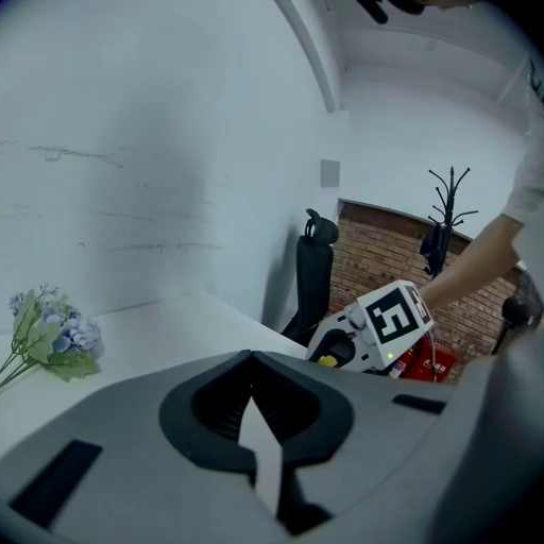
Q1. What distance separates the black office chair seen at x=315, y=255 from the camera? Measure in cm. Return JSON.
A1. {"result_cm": 83.9}

